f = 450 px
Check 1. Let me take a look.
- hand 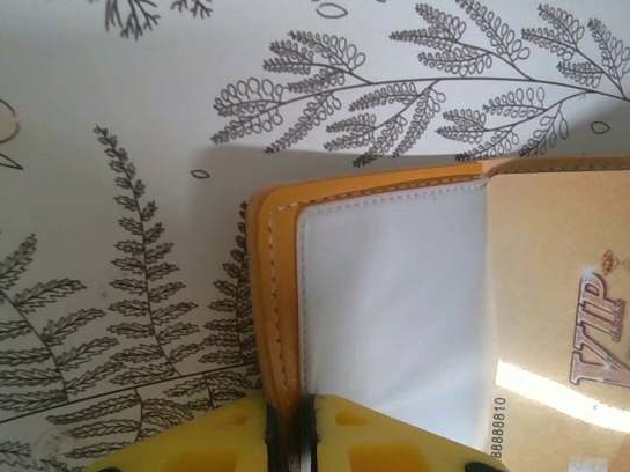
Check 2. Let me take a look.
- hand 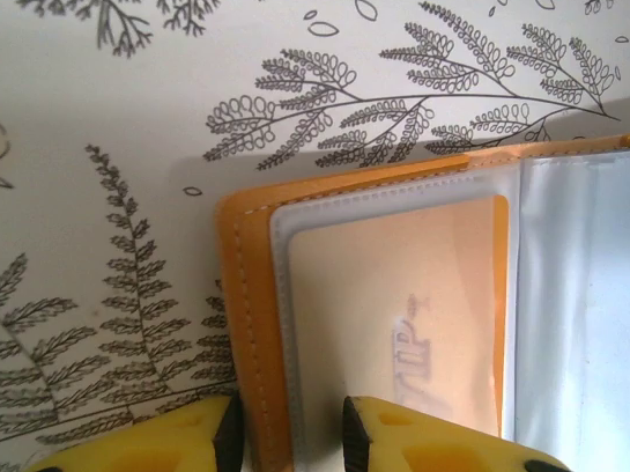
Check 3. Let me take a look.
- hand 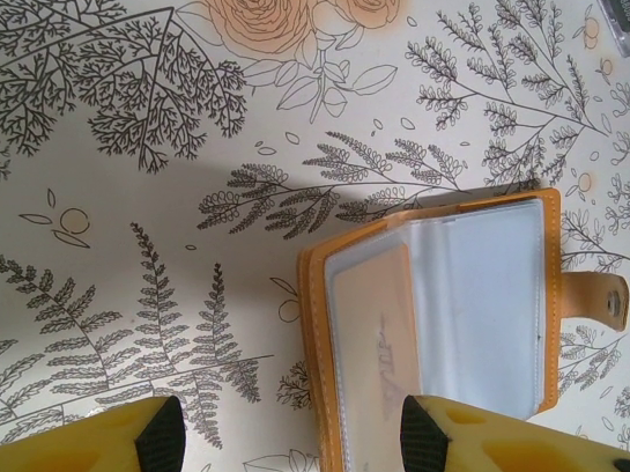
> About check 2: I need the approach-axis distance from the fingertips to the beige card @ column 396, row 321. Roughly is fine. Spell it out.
one centimetre
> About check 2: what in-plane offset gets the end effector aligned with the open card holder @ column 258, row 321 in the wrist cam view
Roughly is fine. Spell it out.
left: one centimetre, up: two centimetres
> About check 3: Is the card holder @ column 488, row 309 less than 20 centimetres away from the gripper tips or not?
yes
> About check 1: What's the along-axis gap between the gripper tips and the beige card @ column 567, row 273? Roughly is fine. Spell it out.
two centimetres
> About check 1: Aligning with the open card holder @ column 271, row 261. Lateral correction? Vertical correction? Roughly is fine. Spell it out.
left: zero centimetres, up: three centimetres
